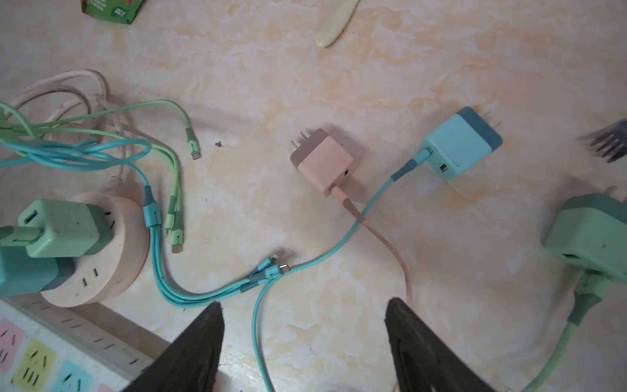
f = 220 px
Q1. Imagine looking back at the camera from the far side of the scene. Would the teal plug at pixel 464,139 be on your left or right compared to the white power strip at pixel 59,354? Format: JSON
A1. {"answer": "left"}

Q2. If the white power strip at pixel 59,354 were pushed a little toward the left edge of the frame, would it get farther from the centre? Format: JSON
A2. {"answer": "yes"}

